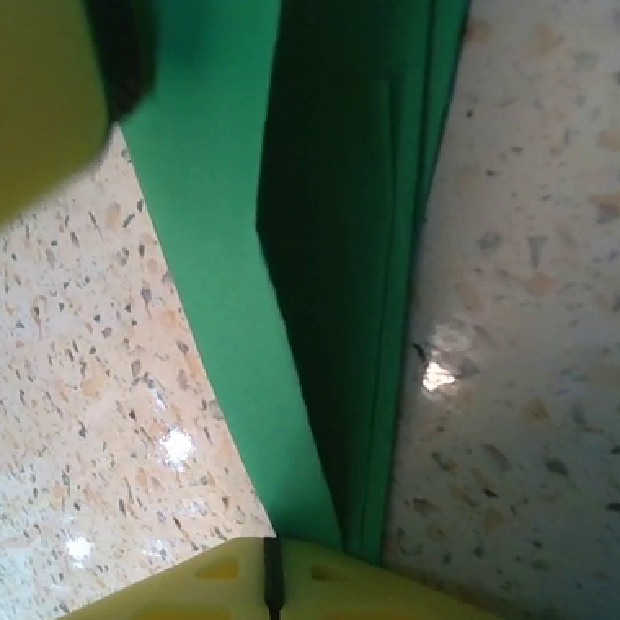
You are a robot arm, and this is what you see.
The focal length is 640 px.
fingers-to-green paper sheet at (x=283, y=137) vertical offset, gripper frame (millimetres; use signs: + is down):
-61
